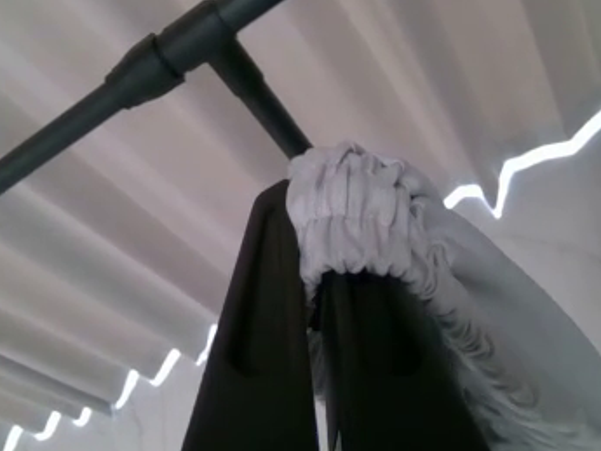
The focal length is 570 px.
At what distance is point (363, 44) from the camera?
1182 mm

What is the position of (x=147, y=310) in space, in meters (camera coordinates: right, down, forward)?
(-0.429, 0.238, 1.563)

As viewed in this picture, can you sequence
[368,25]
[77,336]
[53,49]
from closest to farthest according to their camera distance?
1. [53,49]
2. [368,25]
3. [77,336]

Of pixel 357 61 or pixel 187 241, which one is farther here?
pixel 187 241

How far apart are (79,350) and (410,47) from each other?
3.999 ft

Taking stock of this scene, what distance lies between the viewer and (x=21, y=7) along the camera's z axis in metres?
0.911

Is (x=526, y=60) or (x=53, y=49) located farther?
(x=526, y=60)

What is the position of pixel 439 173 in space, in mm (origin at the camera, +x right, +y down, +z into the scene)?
(352, -135, 1479)

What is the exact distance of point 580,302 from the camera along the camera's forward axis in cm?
127.4

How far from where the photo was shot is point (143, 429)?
1.674m

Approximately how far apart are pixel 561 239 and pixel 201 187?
0.849 meters

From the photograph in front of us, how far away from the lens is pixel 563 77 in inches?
52.89

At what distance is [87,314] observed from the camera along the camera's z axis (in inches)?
59.78

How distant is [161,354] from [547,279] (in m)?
1.093

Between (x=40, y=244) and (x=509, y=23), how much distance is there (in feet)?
3.773

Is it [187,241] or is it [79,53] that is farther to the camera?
[187,241]

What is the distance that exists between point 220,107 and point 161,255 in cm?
45.6

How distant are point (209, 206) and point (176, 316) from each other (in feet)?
1.364

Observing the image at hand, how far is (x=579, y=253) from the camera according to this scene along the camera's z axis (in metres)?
1.334

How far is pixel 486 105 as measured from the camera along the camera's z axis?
1.368 metres

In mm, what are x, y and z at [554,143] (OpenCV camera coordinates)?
(639, -209, 1483)

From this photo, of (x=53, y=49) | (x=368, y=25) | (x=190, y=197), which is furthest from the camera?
(x=190, y=197)

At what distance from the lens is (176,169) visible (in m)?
1.266
